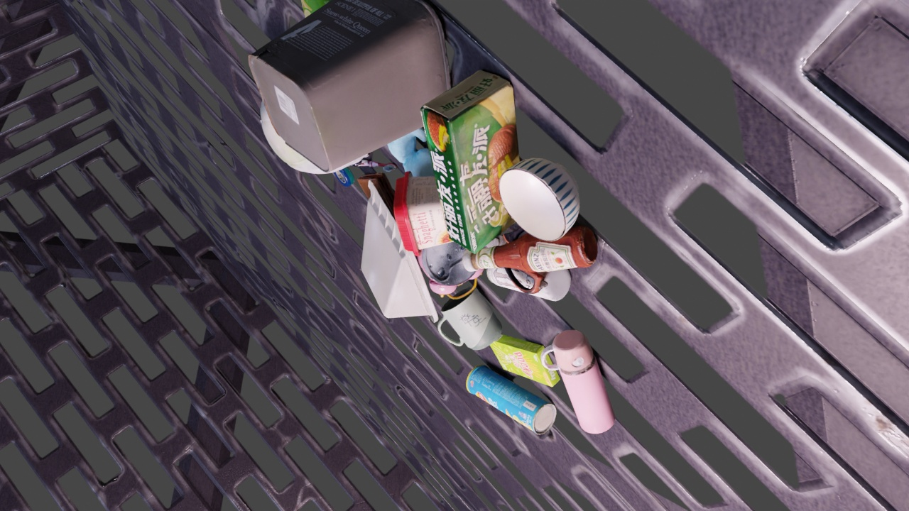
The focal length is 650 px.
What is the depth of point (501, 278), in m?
1.028
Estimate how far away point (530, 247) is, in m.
0.920
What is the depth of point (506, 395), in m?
1.379
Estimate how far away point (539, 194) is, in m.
0.848
